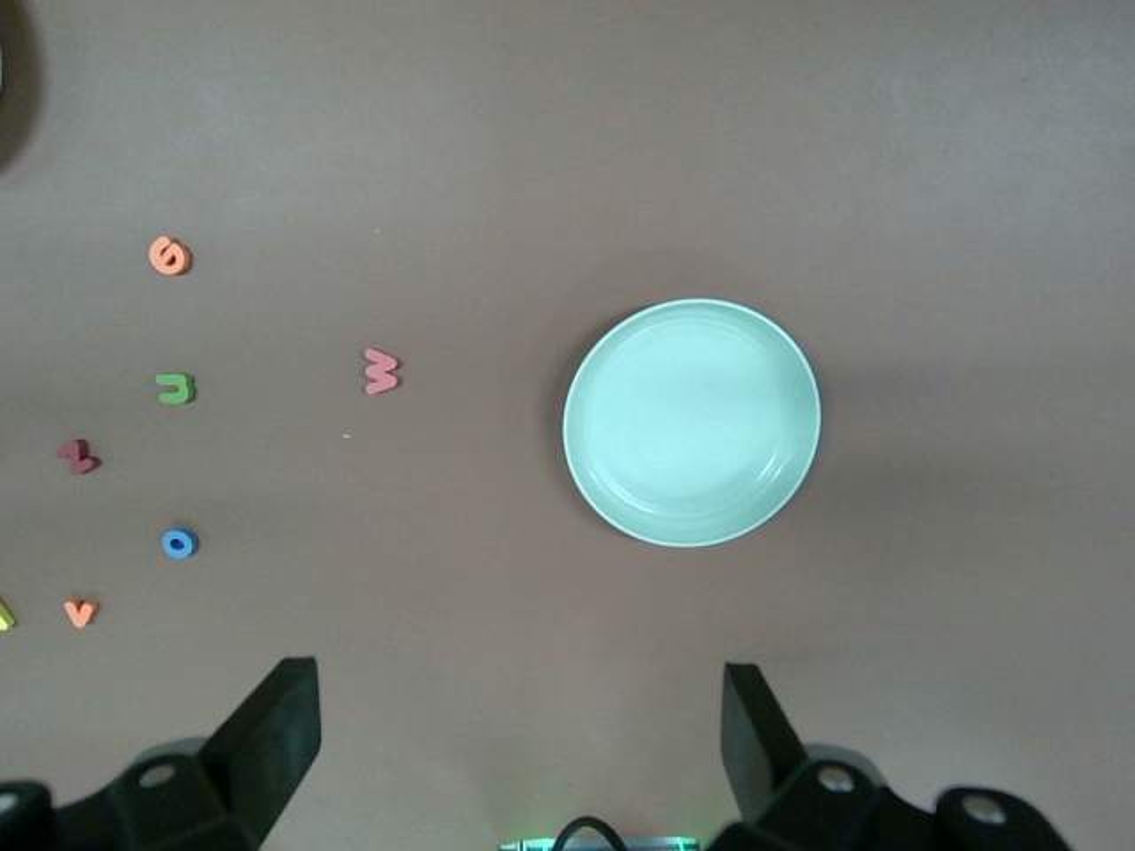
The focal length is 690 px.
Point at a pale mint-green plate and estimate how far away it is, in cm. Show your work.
Pixel: (692, 412)
Edges: (564, 423), (820, 423)
Size in pixels = 820 - 564 = 256 px
Physical size: about 19.7 cm
Distance = focal length * physical size / size in pixels = 690 * 19.7 / 256 = 53.1 cm
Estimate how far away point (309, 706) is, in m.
0.145
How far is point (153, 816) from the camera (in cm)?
9.7
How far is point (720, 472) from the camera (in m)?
0.558
